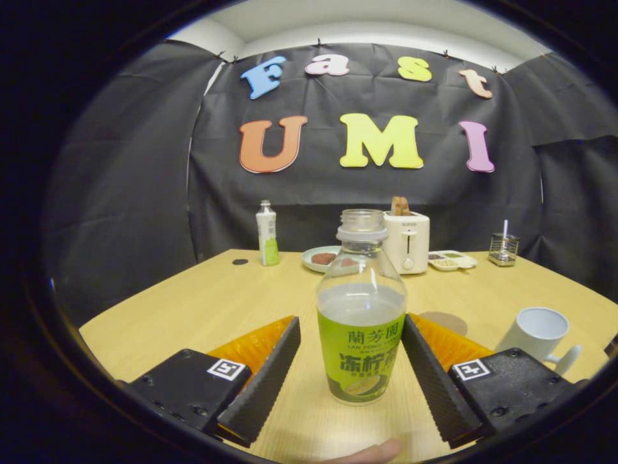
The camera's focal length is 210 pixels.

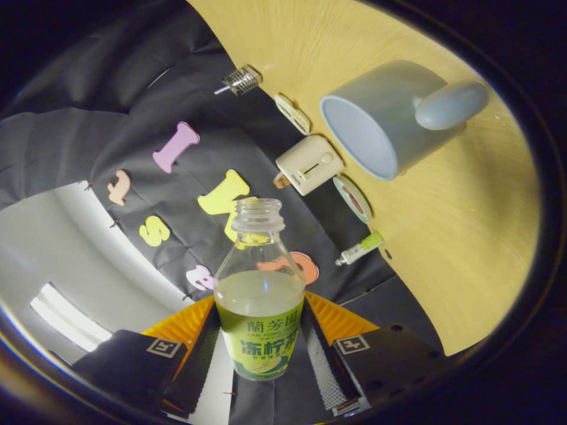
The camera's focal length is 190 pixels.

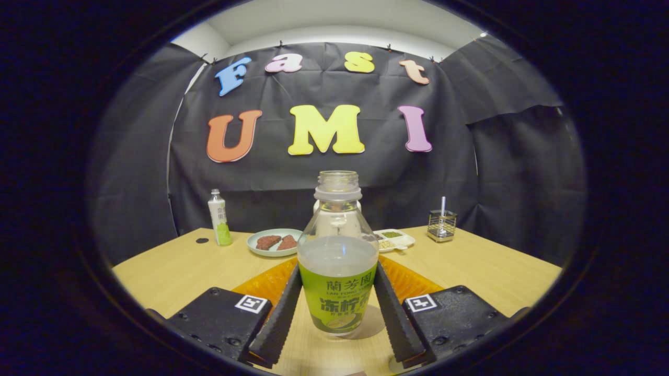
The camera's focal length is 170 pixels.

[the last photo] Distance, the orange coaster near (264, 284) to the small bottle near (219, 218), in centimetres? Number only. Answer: 47.7
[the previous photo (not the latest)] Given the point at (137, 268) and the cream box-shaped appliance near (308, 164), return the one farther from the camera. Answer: point at (137, 268)
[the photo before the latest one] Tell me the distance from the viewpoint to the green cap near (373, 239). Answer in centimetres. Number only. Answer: 62.6
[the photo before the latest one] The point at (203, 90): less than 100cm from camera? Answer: yes
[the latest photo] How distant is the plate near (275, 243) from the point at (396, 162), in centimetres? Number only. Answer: 61.7
